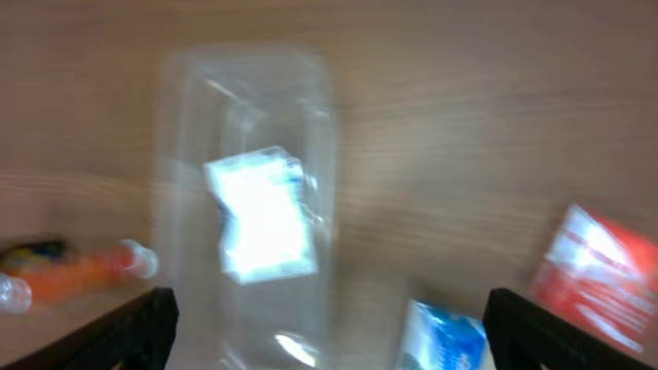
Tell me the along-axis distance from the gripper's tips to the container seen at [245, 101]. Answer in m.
0.300m
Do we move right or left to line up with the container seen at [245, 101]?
left
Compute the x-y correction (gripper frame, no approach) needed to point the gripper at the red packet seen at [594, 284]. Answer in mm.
right 222mm, down 119mm
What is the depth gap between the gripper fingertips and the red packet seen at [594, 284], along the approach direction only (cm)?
14.5cm
